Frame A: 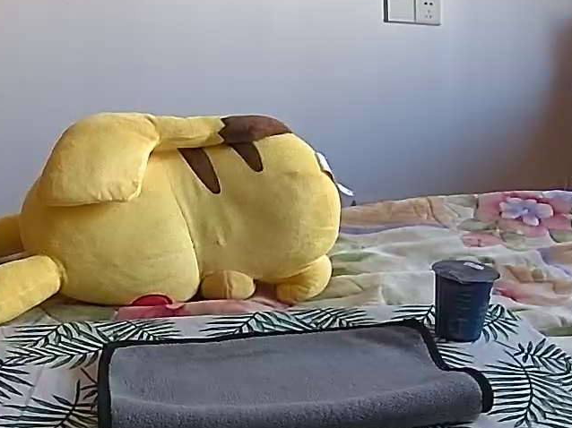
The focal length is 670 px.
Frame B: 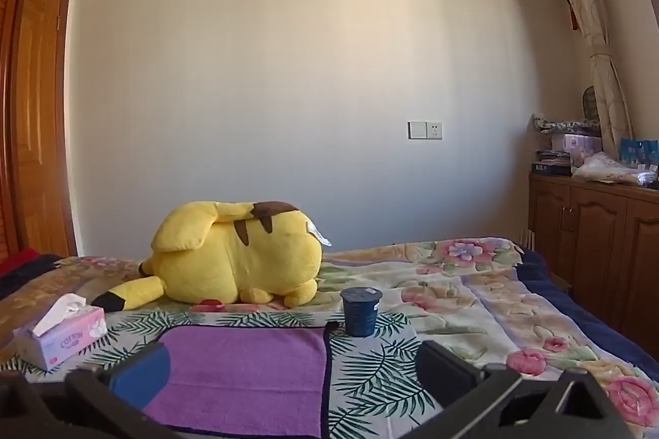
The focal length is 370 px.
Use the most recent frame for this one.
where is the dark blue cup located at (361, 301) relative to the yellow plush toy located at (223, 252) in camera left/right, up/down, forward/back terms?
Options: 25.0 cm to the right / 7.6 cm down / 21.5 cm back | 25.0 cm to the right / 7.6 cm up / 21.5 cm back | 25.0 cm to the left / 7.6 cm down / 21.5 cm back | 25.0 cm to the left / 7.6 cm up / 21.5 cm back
25.0 cm to the right / 7.6 cm down / 21.5 cm back
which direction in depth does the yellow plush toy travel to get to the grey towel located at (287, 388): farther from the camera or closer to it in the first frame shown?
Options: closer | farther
closer
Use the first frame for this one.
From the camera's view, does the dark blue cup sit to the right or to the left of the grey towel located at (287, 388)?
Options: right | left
right
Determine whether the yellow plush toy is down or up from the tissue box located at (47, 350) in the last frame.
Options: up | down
up
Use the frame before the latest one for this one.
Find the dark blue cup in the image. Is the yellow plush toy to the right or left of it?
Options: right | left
left
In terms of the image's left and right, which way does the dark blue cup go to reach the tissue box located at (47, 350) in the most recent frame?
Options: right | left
left
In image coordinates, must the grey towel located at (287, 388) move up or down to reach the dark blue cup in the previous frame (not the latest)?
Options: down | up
up
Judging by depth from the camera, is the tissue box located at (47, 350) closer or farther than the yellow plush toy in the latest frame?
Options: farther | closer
closer
